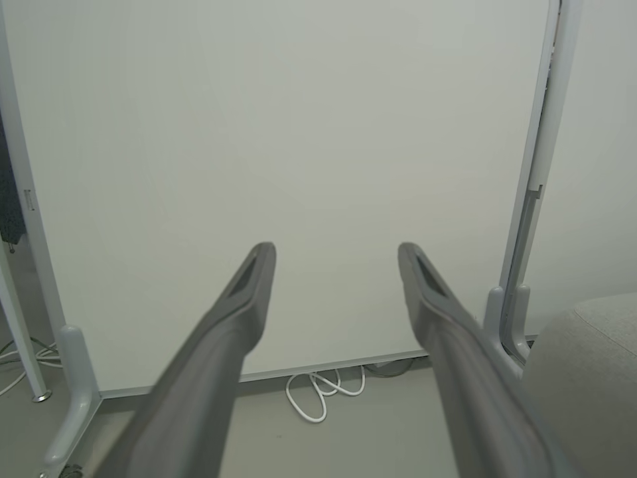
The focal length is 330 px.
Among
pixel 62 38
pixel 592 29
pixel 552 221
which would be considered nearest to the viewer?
pixel 62 38

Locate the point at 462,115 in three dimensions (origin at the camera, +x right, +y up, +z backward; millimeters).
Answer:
(298, 256, -639)

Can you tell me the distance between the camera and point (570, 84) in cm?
64.4

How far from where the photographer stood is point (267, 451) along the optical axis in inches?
26.39

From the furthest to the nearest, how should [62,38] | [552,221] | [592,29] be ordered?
[552,221], [592,29], [62,38]

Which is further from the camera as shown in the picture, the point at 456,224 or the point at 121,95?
the point at 456,224

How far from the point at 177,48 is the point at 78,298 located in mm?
502

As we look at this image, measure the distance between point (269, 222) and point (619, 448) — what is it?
2.150 ft

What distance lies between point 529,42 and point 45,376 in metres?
1.411

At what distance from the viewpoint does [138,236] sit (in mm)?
633

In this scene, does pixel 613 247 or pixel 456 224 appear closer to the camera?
pixel 456 224

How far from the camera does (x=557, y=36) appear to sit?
61.6 cm

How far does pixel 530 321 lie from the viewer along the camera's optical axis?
2.831 feet

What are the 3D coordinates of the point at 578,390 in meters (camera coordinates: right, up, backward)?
(0.406, -0.239, -0.467)

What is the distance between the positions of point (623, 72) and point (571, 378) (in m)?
0.693

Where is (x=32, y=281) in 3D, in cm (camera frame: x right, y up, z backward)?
(-113.0, -17.0, -134.8)

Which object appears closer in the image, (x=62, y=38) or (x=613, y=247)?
(x=62, y=38)

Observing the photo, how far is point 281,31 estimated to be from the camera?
54.7 centimetres

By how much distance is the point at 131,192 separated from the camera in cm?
60.6

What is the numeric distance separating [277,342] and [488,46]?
769mm

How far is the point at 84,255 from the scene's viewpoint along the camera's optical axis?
2.072ft

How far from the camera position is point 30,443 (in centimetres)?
70.1

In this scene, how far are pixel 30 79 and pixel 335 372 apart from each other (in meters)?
0.864
